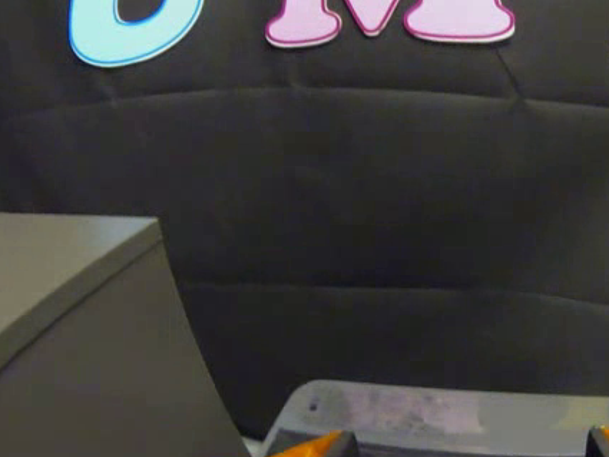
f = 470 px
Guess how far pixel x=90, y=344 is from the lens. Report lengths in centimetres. 24.3 cm from the camera.
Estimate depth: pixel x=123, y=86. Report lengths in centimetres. Looks like 73.1 cm.
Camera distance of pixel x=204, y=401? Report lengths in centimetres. Pixel x=204, y=401 sits about 35.2 cm away.
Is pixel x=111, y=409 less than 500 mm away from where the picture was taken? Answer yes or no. Yes
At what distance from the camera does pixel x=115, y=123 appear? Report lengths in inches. Roughly 30.0 in.
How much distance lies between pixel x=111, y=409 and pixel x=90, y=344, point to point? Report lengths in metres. Roughly 0.047 m in a straight line.
